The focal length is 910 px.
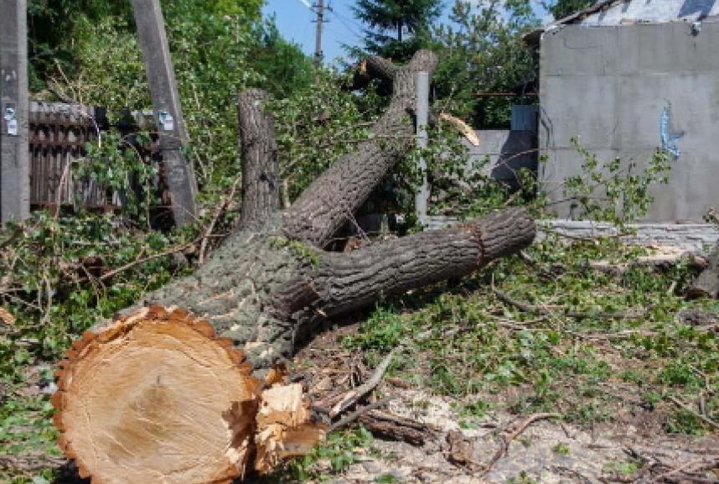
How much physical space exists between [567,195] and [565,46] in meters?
1.72

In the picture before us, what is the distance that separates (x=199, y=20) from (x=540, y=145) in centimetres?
506

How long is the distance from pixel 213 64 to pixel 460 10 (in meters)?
12.6

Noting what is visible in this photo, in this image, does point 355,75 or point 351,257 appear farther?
point 355,75

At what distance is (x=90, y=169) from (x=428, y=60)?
180 inches

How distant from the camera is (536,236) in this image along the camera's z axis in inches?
324

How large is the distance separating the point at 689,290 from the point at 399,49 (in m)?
14.6

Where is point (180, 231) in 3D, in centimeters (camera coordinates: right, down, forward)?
(-138, -9, 703)

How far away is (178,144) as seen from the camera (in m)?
7.99

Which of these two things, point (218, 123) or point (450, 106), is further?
point (450, 106)

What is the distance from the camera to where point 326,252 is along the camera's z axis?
6.14 meters

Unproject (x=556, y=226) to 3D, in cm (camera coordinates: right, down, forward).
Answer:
(198, -16, 910)

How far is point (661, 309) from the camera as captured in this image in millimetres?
7029

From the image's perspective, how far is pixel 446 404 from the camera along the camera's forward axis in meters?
5.32

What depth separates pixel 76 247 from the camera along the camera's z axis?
21.3 feet

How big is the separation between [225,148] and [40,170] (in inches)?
67.8

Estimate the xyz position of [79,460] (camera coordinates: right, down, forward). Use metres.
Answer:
(-1.18, 0.92, 3.84)

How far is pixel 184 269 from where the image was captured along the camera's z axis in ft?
22.0

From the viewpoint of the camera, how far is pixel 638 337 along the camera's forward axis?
6221mm

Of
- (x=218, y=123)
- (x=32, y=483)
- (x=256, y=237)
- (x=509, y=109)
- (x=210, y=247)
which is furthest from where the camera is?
(x=509, y=109)

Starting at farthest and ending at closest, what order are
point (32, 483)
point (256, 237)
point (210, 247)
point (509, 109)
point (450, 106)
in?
point (509, 109) → point (450, 106) → point (210, 247) → point (256, 237) → point (32, 483)

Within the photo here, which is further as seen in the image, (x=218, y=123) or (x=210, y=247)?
(x=218, y=123)

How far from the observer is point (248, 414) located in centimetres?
378
